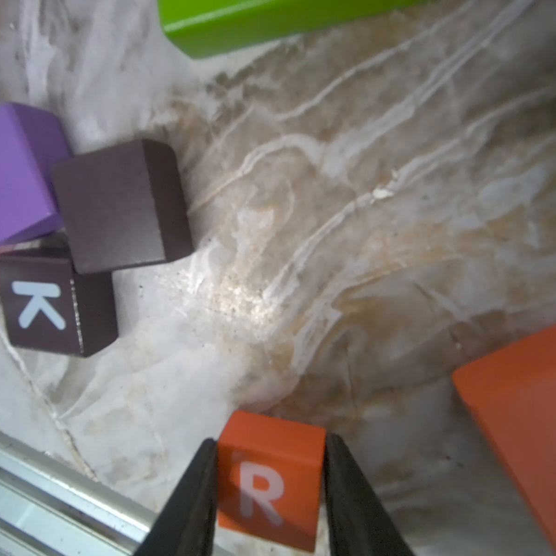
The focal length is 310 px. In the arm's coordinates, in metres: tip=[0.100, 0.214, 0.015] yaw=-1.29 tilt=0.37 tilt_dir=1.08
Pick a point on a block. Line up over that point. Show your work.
Block: at (119, 192)
Where the gripper would land: (275, 454)
Error right in the image ~ -0.037 m
Error up in the image ~ 0.072 m
Image right, in the arm's axes = (cos(yaw), sin(yaw)) = (cos(-1.29), sin(-1.29)) = (0.277, -0.961)
Image up, in the arm's axes = (-sin(yaw), cos(yaw)) = (0.961, 0.277)
Move = error right * image right + error up * image up = -0.037 * (0.277, -0.961) + 0.072 * (0.961, 0.277) = (0.059, 0.056) m
Target = tip + move = (0.100, 0.214) + (0.059, 0.056) = (0.159, 0.270) m
Length of the move = sqrt(0.059**2 + 0.056**2) = 0.081 m
Lined up already (within 0.02 m)? 0.081 >= 0.02, so no
